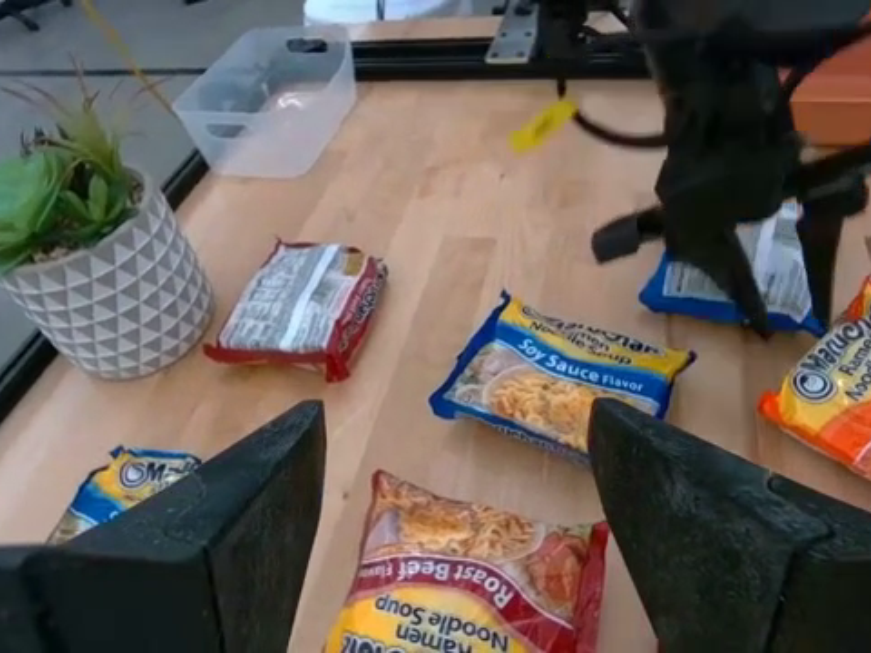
Which way should the camera turn, right or left, for the plant pot located at (117, 300) to leave the frame before whatever is at the centre of the current view does? -> right
Should a hand pushing the yellow-and-blue noodle packet located at (543, 363) toward the gripper rest on its right side, camera's view? -> yes
